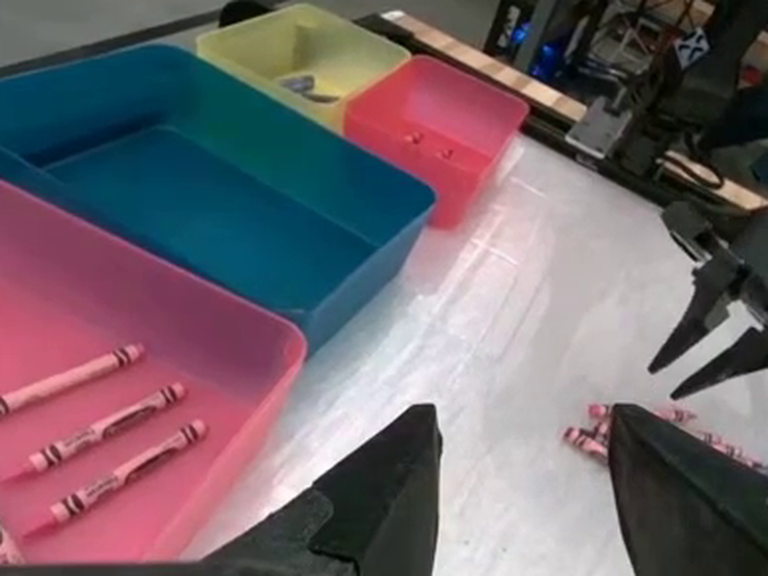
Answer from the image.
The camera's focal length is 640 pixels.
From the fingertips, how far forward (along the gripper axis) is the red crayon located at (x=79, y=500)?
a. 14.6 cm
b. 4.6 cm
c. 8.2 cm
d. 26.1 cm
a
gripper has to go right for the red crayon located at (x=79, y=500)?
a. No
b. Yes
a
